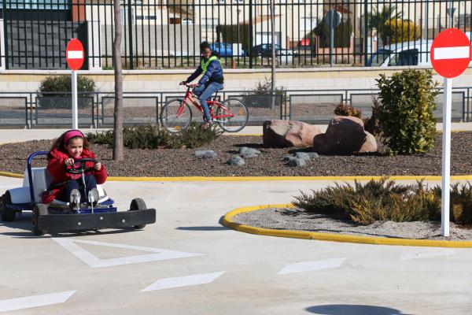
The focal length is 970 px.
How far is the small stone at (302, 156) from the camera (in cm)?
1604.7
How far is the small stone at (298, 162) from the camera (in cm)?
1563.3
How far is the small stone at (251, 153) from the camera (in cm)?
1665.6
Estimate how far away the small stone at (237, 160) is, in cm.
1575.8
